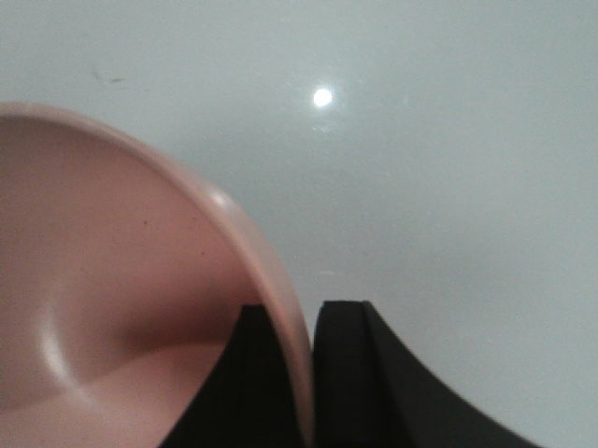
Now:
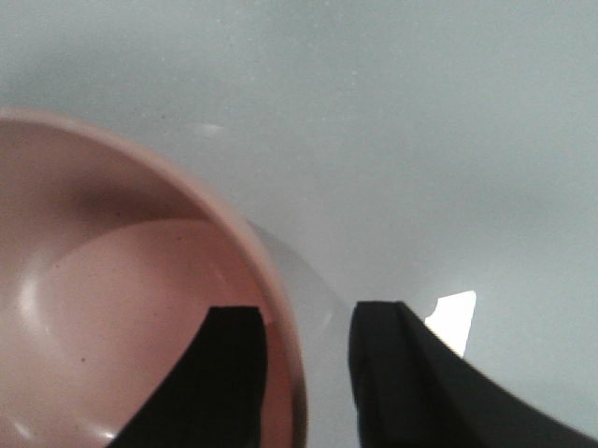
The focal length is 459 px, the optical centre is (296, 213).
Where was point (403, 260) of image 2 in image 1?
[532, 355]
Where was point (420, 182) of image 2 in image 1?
[540, 300]
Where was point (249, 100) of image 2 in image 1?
[420, 243]
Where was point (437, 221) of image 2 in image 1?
[555, 328]
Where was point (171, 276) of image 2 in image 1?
hidden
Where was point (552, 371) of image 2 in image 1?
out of view
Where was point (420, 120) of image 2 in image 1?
[536, 260]
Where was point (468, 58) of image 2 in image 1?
[564, 224]
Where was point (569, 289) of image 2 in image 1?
out of view
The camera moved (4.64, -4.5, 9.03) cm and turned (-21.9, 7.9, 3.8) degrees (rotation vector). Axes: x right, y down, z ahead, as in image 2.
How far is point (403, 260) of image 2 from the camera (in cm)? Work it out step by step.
Same point in image 1: (532, 355)
Lens distortion: small
Corrected for the turn = (532, 355) rotated by (21.9, -7.9, -3.8) degrees = (452, 160)
Disparity in y = 160 - 260 = -100 px
Pixels from centre = 160 - 213 = -53 px
Depth = (focal length * move down - pixels from centre * move ahead) / disparity = (459 * (-4.5) - (-53) * 9.03) / (-100) = (-2065.5 - (-478.59)) / (-100) = -1586.91 / (-100) = 15.9 cm
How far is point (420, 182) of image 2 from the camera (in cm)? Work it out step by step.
Same point in image 1: (540, 300)
Lens distortion: small
Corrected for the turn = (540, 300) rotated by (21.9, -7.9, -3.8) degrees = (464, 109)
Disparity in y = 109 - 182 = -73 px
Pixels from centre = 109 - 213 = -104 px
Depth = (focal length * move down - pixels from centre * move ahead) / disparity = (459 * (-4.5) - (-104) * 9.03) / (-73) = (-2065.5 - (-939.12)) / (-73) = -1126.38 / (-73) = 15.4 cm
